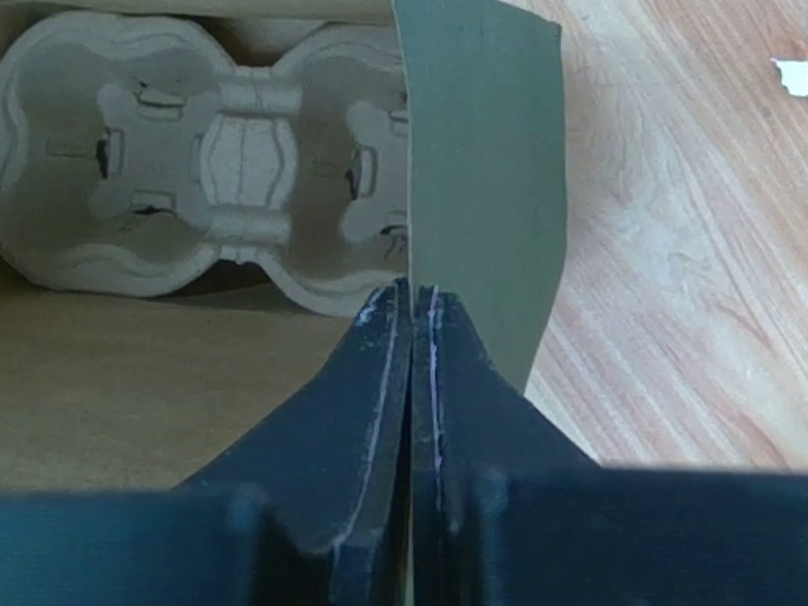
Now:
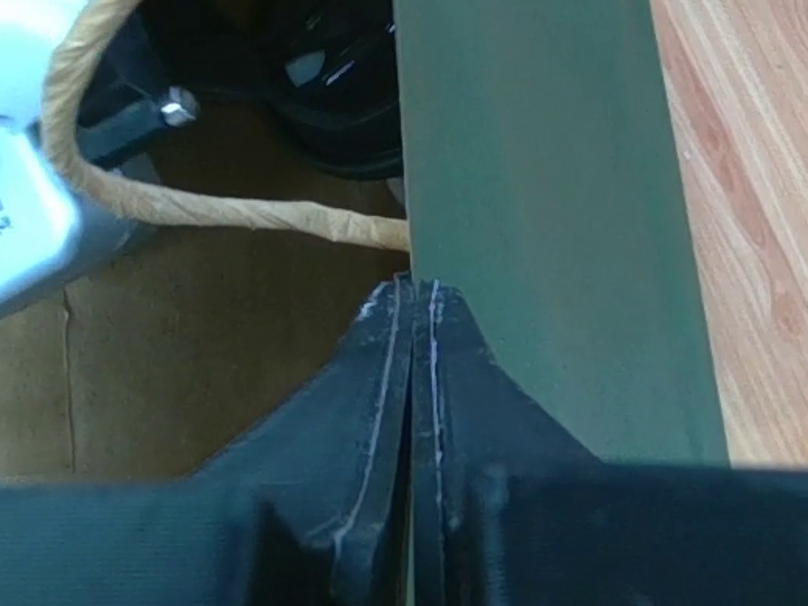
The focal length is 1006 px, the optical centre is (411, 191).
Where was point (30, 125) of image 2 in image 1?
moved
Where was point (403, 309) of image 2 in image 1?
on the gripper
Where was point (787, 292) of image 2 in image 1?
out of view
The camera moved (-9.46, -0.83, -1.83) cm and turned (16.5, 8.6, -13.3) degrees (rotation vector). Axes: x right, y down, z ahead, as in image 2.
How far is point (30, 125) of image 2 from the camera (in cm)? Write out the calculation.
Match in image 1: it moved, so can't triangulate
Depth by eye ≈ 14.2 cm
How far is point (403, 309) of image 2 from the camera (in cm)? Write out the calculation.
Match in image 1: it moves with the camera, so can't triangulate
Depth by eye ≈ 13.2 cm
